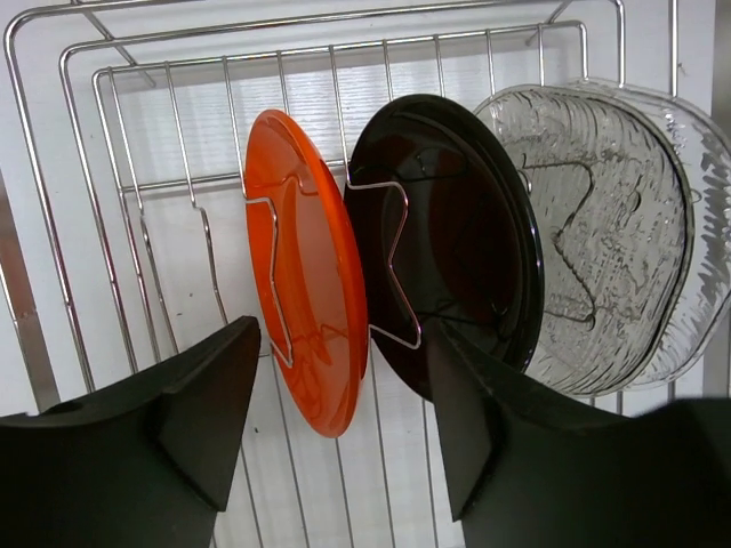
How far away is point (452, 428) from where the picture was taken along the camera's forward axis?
97 mm

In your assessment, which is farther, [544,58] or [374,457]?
[374,457]

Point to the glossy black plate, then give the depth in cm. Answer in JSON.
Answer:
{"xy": [463, 234], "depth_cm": 18.9}

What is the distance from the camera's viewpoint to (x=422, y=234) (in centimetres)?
20.9

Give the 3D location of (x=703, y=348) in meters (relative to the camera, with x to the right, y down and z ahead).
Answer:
(0.140, 0.029, 0.180)

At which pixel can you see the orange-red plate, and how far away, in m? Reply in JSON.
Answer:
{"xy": [306, 267], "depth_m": 0.189}

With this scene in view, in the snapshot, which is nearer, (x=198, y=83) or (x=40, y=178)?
(x=40, y=178)

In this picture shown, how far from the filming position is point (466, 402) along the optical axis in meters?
0.086

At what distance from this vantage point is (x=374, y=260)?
24.8 cm

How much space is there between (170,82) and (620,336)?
0.269m

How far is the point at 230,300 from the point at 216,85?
0.132 metres

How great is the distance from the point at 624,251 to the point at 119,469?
18.9 cm

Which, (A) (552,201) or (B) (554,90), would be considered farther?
(A) (552,201)

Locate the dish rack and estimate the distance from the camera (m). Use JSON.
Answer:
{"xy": [149, 187], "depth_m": 0.271}

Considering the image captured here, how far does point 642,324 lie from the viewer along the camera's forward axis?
0.177 metres

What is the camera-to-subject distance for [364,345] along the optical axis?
0.524ft

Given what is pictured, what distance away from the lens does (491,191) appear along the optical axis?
17.0 cm

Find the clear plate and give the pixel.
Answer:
[623,223]

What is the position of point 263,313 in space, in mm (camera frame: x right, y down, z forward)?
(-56, 21, 268)

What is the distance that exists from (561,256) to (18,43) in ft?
1.031

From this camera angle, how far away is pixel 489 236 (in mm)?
176
